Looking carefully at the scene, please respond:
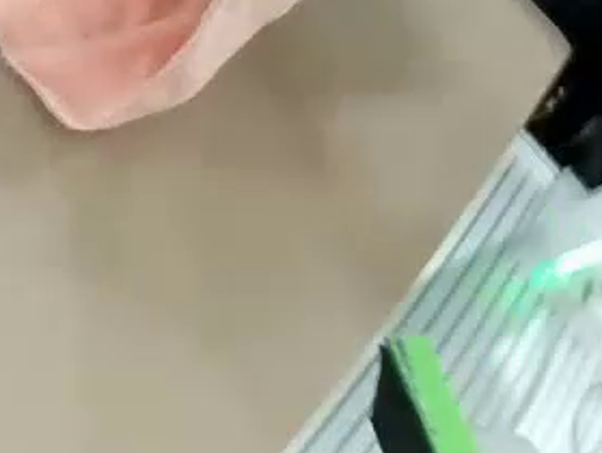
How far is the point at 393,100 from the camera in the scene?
2.996 feet

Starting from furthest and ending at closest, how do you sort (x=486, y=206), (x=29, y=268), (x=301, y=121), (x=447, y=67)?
(x=486, y=206), (x=447, y=67), (x=301, y=121), (x=29, y=268)

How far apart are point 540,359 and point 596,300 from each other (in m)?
0.140

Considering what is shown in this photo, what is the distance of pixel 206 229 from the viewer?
27.76 inches

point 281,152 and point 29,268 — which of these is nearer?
point 29,268

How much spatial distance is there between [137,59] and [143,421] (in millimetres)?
346

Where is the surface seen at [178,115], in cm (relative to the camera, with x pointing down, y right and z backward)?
(-10.7, -11.8, -74.2)

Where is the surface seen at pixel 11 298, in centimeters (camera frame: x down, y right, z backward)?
(6.0, -22.5, -58.6)

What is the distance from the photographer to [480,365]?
1.002 meters

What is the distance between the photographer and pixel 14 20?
687 millimetres

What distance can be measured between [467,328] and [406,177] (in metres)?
0.259

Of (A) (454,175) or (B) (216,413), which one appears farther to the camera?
(A) (454,175)

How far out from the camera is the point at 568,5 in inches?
83.00

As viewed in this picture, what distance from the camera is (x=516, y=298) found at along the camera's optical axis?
3.556ft

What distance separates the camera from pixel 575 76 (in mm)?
2185

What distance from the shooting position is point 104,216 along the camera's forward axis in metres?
0.658

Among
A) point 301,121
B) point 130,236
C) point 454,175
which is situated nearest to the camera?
point 130,236

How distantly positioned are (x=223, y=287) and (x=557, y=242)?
0.623 metres

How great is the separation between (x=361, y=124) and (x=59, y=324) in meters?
0.417

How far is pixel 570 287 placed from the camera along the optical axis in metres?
1.116

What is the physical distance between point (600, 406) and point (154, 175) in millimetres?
768

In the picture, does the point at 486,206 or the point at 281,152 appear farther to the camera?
the point at 486,206

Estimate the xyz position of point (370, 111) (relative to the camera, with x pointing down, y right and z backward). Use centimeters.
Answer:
(-12.9, 8.0, -88.2)
